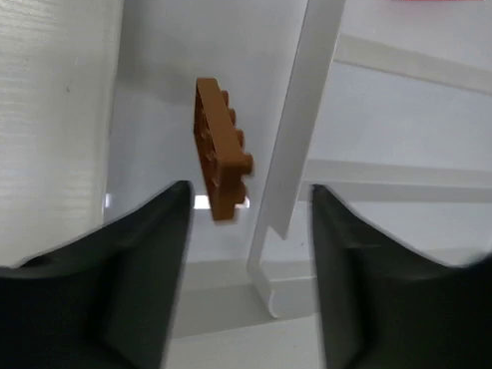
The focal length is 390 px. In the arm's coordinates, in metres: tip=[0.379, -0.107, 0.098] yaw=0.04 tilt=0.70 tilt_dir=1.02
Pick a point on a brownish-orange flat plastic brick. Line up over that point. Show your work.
Brownish-orange flat plastic brick: at (220, 148)
Going straight down, the gripper lands at: (245, 192)
Error right in the picture ≈ -0.007 m
Error up in the picture ≈ 0.016 m
Picture right, in the arm's axes = (cos(yaw), sin(yaw)) = (cos(0.04), sin(0.04)) = (0.999, 0.040)
Picture up, in the arm's axes = (-sin(yaw), cos(yaw)) = (-0.040, 0.999)
Move = error right × picture right + error up × picture up = -0.007 × (0.999, 0.040) + 0.016 × (-0.040, 0.999) = (-0.008, 0.016) m
Target = tip + move = (0.379, -0.107) + (-0.008, 0.016) = (0.371, -0.091) m
Distance to move = √((-0.008)² + 0.016²) = 0.018 m
Lined up before moving (within 0.02 m)? 0.018 < 0.02, so yes
